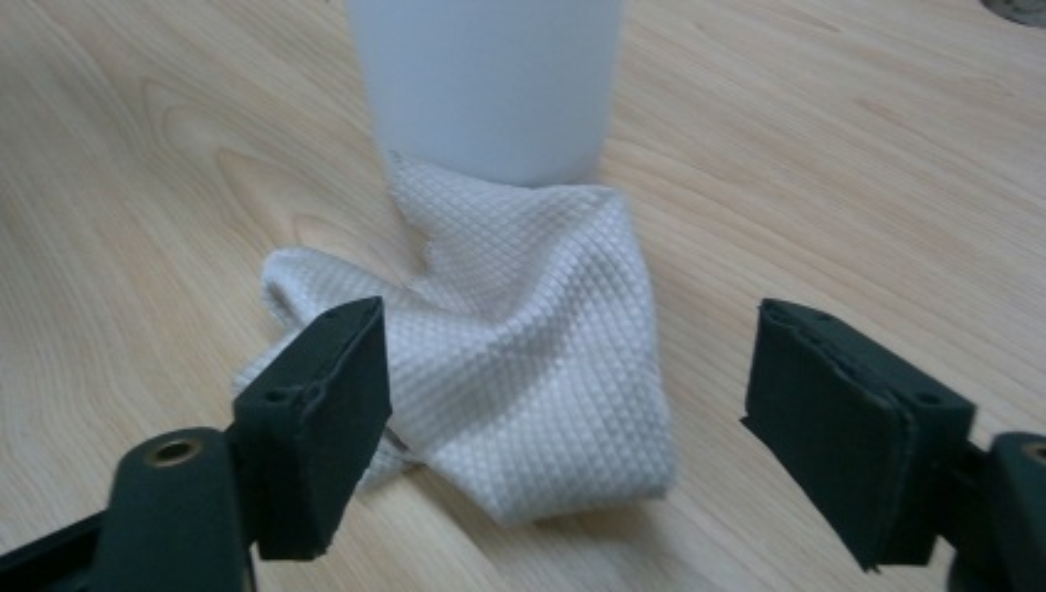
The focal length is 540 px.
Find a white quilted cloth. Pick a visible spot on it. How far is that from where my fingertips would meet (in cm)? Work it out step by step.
Where the fingertips would meet: at (564, 336), depth ≈ 11.2 cm
White quilted cloth: at (531, 410), depth ≈ 12.7 cm
Forward = object depth - fingertip depth = 12.7 - 11.2 = 1.5 cm
Right of the fingertips ≈ -0.6 cm
Down from the fingertips ≈ 1.9 cm
Total distance = √(forward² + right² + down²) = √(1.5² + (-0.6)² + 1.9²) = 2.5 cm
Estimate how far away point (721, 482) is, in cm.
14.5
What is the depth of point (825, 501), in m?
0.078
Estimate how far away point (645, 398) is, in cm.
12.4
